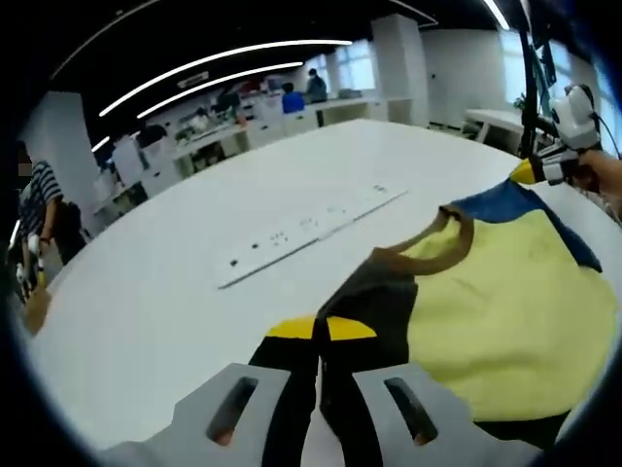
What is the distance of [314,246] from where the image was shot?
233mm

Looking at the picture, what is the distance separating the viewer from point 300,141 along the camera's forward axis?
659 mm

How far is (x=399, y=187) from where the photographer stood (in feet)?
1.00

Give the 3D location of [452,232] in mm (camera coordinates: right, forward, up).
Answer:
(150, 197, -2)

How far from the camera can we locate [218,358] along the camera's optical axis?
0.448ft

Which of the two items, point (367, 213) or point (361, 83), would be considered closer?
point (367, 213)

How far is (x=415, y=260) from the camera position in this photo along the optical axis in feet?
0.59

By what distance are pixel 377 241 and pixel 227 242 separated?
0.20m

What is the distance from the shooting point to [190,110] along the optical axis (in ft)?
12.34

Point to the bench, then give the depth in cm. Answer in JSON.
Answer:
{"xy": [195, 292], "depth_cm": 20.3}

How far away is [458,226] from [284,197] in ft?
0.88

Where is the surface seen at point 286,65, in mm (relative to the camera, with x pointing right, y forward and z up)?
(-897, 4265, 4484)

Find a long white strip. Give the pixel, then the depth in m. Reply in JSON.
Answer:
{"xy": [311, 232], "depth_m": 0.251}

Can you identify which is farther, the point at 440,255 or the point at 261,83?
the point at 261,83

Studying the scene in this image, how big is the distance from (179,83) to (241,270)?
18.608ft

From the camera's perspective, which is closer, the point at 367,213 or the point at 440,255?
the point at 440,255

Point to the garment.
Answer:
[505,311]

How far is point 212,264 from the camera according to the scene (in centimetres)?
23.7

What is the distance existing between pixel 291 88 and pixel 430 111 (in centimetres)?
293.3

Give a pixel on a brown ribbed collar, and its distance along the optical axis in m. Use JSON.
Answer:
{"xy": [442, 256], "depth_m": 0.176}

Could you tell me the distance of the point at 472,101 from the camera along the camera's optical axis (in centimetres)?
249.7
